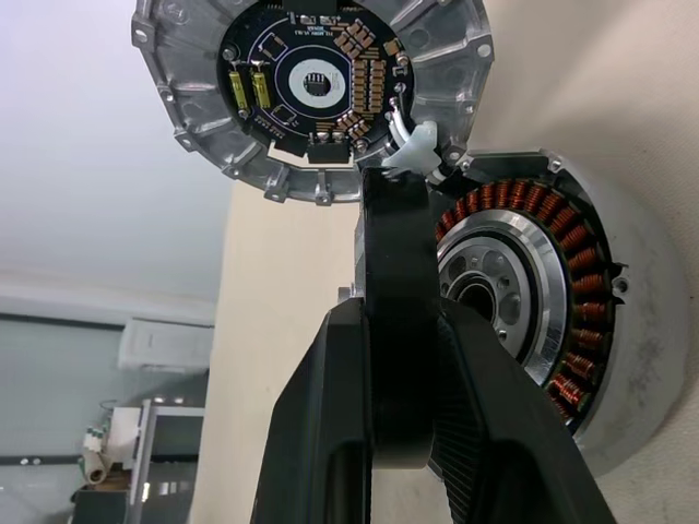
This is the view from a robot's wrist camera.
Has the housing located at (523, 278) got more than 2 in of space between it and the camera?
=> yes
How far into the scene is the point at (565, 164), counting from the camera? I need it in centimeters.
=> It's about 10 cm away.
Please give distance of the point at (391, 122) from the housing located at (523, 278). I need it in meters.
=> 0.06 m or so.
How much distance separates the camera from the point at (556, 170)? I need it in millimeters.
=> That's 101 mm.
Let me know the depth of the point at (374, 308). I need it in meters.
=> I'd say 0.08 m.
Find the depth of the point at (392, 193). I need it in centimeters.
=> 10 cm.
